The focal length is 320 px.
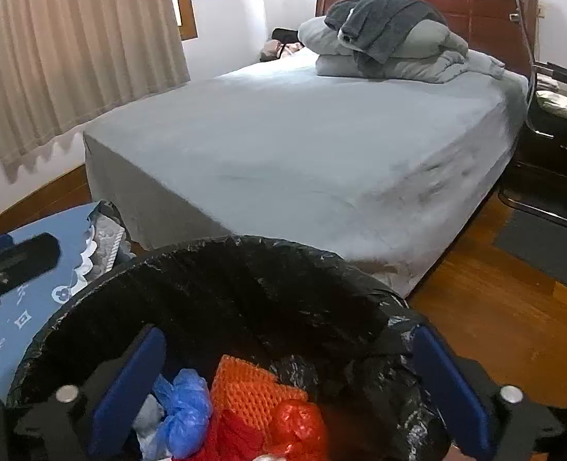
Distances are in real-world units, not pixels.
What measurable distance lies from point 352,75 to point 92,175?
1.467 metres

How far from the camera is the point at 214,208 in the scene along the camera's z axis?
0.531 metres

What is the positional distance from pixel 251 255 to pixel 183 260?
0.233ft

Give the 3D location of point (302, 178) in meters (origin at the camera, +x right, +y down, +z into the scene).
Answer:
(0.030, -0.084, 0.506)

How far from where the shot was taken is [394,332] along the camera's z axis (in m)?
0.181

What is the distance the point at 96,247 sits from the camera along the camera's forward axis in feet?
1.334

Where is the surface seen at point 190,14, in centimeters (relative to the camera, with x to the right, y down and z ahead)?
(-73.8, -171.4, 201.8)

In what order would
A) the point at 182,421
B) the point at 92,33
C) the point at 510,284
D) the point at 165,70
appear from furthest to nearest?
1. the point at 165,70
2. the point at 92,33
3. the point at 510,284
4. the point at 182,421

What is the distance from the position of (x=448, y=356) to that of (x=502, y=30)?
2.141m

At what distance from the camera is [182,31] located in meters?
2.041

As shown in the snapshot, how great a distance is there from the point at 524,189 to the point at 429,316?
35.96 inches

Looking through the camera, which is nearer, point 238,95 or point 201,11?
point 238,95

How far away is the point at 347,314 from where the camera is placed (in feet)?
0.784

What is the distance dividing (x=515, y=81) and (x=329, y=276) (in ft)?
5.602

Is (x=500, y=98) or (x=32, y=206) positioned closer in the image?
(x=500, y=98)

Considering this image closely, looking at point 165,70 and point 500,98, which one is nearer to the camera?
point 500,98

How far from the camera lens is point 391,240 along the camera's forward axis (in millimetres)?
547

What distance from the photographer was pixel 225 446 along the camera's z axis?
0.819ft

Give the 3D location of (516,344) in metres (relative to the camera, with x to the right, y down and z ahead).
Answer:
(0.614, 0.294, 0.632)

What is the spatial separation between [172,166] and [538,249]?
3.983 feet

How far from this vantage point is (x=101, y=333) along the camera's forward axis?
0.886 feet

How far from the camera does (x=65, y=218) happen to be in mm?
460

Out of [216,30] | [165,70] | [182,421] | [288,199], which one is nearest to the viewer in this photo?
[182,421]
